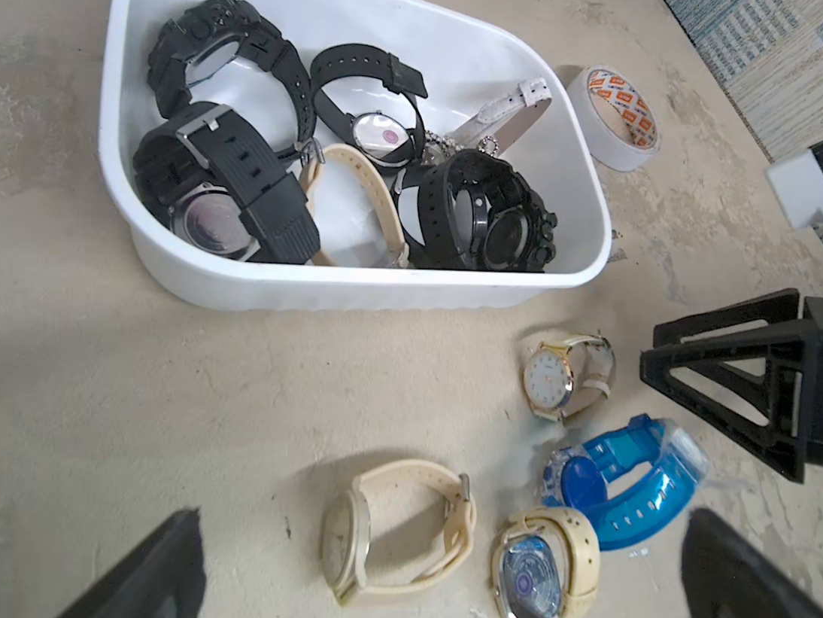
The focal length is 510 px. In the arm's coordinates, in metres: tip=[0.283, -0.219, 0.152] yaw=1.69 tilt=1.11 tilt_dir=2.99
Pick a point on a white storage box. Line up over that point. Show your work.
White storage box: pixel (327, 7)
Going straight down, the gripper lands at: (282, 564)
Gap right in the picture ≈ -0.028 m (measured in the arm's xy plane; from this camera angle, the point appears right of the landing spot)
Gap up in the picture ≈ 0.237 m
Picture right, in the arm's axes = (cos(yaw), sin(yaw)) = (cos(1.69), sin(1.69)) = (-0.119, 0.993)
Picture up, in the arm's axes = (-sin(yaw), cos(yaw)) = (-0.993, -0.119)
Move = gap right × picture right + gap up × picture up = -0.028 × (-0.119, 0.993) + 0.237 × (-0.993, -0.119) = (-0.232, -0.056) m
Target = tip + move = (0.283, -0.219) + (-0.232, -0.056) = (0.051, -0.275) m
Length of the move = √((-0.232)² + (-0.056)²) = 0.239 m
Lined up already (within 0.02 m)? 0.239 ≥ 0.02, so no
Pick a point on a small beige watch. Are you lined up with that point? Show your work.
Small beige watch: pixel (563, 391)
Going straight down, the gripper lands at: (282, 564)
Gap right in the picture ≈ 0.127 m
Gap up in the picture ≈ 0.073 m
Picture right, in the arm's axes = (cos(yaw), sin(yaw)) = (cos(1.69), sin(1.69)) = (-0.119, 0.993)
Picture up, in the arm's axes = (-sin(yaw), cos(yaw)) = (-0.993, -0.119)
Move = gap right × picture right + gap up × picture up = 0.127 × (-0.119, 0.993) + 0.073 × (-0.993, -0.119) = (-0.088, 0.117) m
Target = tip + move = (0.283, -0.219) + (-0.088, 0.117) = (0.195, -0.102) m
Length of the move = √((-0.088)² + 0.117²) = 0.146 m
Lined up (within 0.02 m)? 0.146 ≥ 0.02, so no
